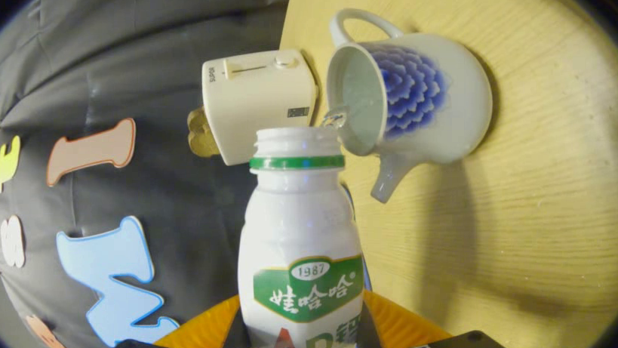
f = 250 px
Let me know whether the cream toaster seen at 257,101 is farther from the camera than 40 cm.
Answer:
No.
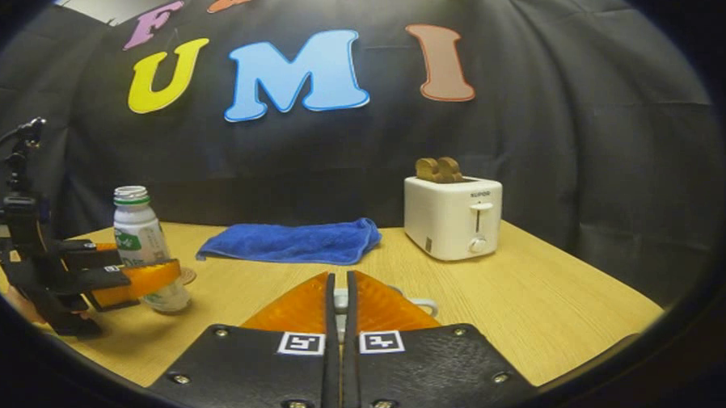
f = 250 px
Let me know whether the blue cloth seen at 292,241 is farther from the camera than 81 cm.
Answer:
No.
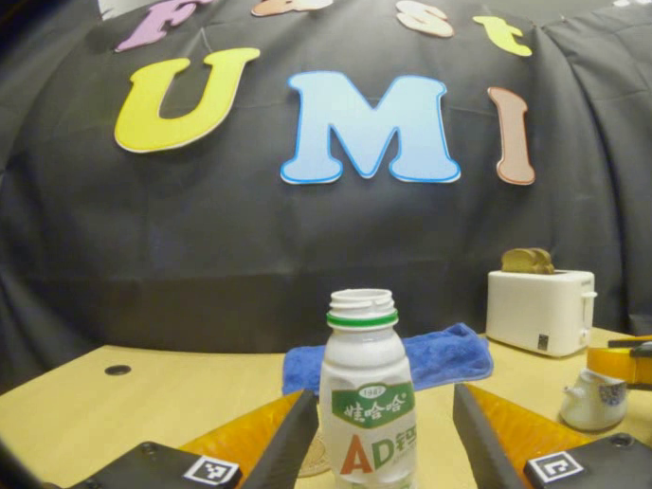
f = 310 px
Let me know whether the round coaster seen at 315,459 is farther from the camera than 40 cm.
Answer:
No.
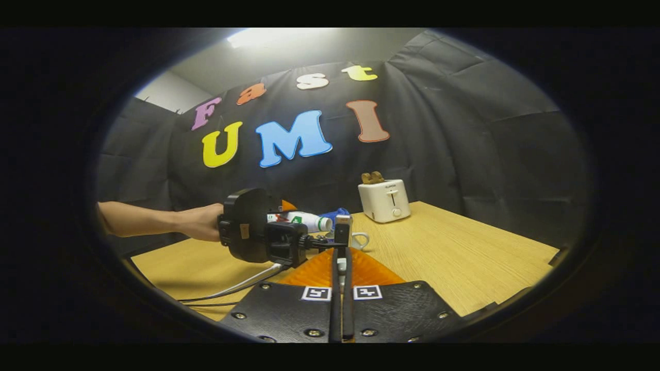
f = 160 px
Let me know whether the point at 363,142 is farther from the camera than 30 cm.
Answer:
Yes.
